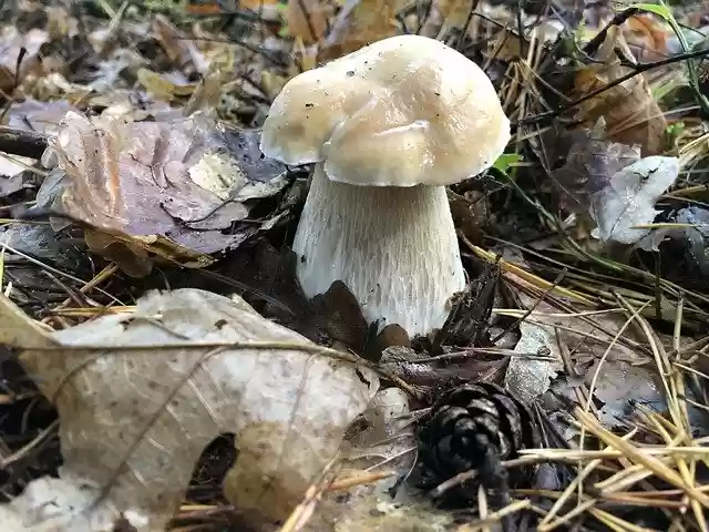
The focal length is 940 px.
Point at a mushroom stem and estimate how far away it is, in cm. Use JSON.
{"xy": [381, 249], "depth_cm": 29.2}
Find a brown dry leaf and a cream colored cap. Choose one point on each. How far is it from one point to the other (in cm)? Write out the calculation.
Brown dry leaf: pixel (158, 183), depth ≈ 32.0 cm
Cream colored cap: pixel (391, 115), depth ≈ 26.3 cm
Gap across the image ≈ 7.8 cm
Depth gap = 32.0 - 26.3 = 5.7 cm
Distance = sqrt(gap across the image^2 + depth gap^2) = sqrt(7.8^2 + 5.7^2) = 9.7 cm
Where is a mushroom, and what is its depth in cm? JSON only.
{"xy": [387, 172], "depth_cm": 25.7}
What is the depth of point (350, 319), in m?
0.29
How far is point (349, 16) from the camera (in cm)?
40.7
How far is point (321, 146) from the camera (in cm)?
26.7
